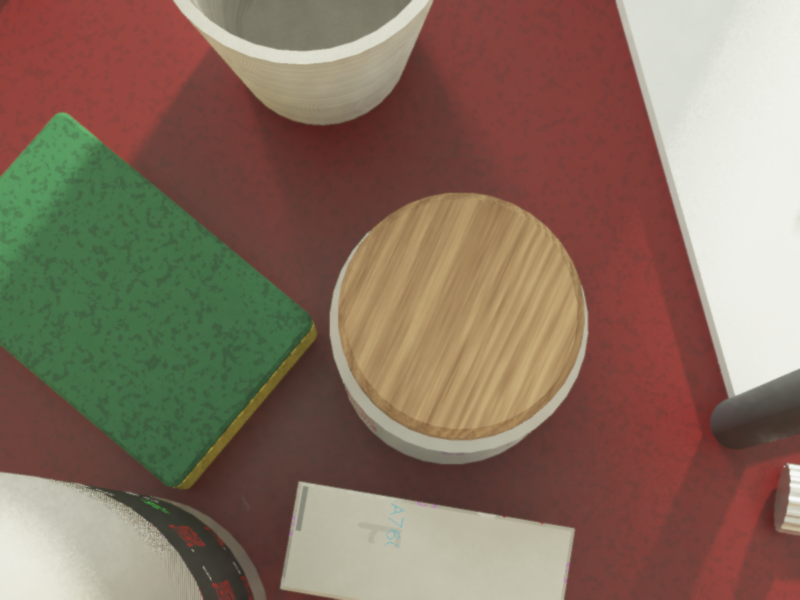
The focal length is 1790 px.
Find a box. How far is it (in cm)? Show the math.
Pixel: (418, 551)
Endpoints: (289, 535), (565, 582)
Apparent span = √((565 - 289)² + (582 - 535)²) = 280 px
Real span ≈ 6.6 cm
Depth = focal length · real span / apparent span = 1790 · 6.6 / 280 = 42.2 cm
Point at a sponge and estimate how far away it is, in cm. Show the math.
Pixel: (135, 305)
Endpoints: (50, 386), (192, 217)
Apparent span = √((192 - 50)² + (386 - 217)²) = 221 px
Real span ≈ 6.0 cm
Depth = focal length · real span / apparent span = 1790 · 6.0 / 221 = 48.6 cm
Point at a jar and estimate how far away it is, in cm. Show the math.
Pixel: (458, 327)
Endpoints: (413, 202), (505, 449)
Apparent span = √((505 - 413)² + (449 - 202)²) = 264 px
Real span ≈ 6.7 cm
Depth = focal length · real span / apparent span = 1790 · 6.7 / 264 = 45.4 cm
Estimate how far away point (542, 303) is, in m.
0.421
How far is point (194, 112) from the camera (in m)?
0.523
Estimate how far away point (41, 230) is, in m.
0.488
